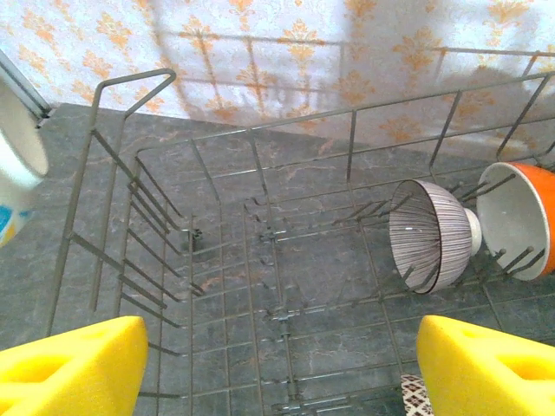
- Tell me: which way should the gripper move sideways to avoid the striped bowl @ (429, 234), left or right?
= left
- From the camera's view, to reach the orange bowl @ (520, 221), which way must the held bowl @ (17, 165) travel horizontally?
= right
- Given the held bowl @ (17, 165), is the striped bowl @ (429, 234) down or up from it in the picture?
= down
